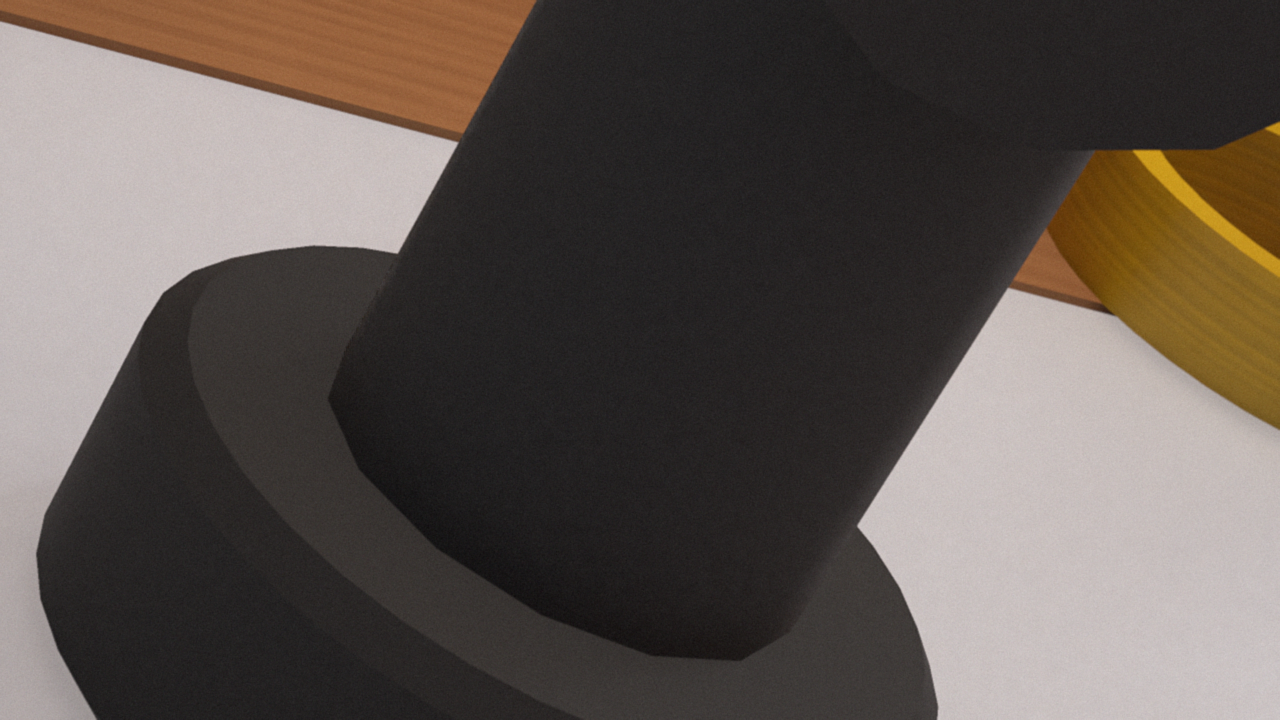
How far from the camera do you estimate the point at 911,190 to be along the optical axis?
351 millimetres

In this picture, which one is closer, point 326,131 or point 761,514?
point 761,514

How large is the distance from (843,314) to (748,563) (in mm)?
32

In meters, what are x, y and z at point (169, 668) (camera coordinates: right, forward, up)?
(-0.048, 0.366, -0.031)

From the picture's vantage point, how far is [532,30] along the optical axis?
0.368 m

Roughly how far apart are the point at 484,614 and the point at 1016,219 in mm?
67

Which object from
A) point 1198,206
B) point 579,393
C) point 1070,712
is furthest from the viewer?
point 1198,206

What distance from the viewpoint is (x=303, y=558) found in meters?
0.358

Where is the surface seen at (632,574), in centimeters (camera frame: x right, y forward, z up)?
(-0.1, 36.9, -2.2)

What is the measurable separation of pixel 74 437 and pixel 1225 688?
19.0cm

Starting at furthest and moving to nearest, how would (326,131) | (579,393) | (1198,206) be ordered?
(1198,206) → (326,131) → (579,393)

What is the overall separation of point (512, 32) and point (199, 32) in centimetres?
8.0

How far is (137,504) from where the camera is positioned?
1.218 ft

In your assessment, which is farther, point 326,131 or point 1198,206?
point 1198,206

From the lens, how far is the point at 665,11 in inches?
13.81

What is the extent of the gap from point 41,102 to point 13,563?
0.387 ft

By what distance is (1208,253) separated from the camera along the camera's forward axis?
62.6 centimetres

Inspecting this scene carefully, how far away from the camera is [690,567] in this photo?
37.0 cm

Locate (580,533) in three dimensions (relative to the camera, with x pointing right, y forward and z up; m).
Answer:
(-0.006, 0.366, -0.018)

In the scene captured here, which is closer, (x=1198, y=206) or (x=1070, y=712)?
(x=1070, y=712)

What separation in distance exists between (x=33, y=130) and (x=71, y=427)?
75mm

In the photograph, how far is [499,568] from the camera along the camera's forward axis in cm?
37.0

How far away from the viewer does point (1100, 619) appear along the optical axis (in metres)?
0.529
